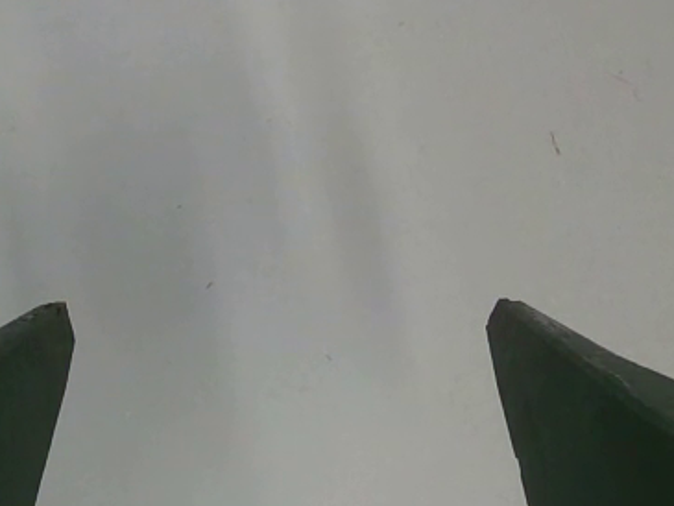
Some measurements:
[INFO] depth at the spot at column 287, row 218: 290mm
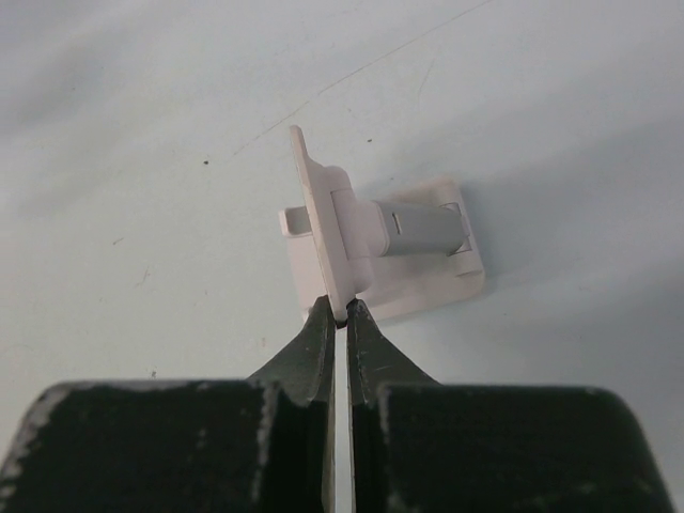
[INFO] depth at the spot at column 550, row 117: 233mm
